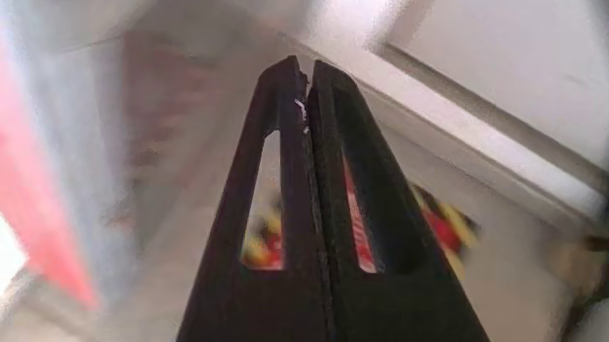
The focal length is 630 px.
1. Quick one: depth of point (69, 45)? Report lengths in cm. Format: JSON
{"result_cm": 34.8}
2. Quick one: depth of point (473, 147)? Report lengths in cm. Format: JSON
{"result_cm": 133.1}
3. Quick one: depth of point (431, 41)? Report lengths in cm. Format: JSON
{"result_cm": 117.7}
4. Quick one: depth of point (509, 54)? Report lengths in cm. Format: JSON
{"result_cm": 112.3}
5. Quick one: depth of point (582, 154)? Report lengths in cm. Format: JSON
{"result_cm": 126.1}
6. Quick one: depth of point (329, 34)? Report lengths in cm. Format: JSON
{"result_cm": 126.4}
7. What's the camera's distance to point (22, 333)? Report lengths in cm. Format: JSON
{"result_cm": 116.1}
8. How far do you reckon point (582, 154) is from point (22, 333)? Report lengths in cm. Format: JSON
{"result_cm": 111.0}
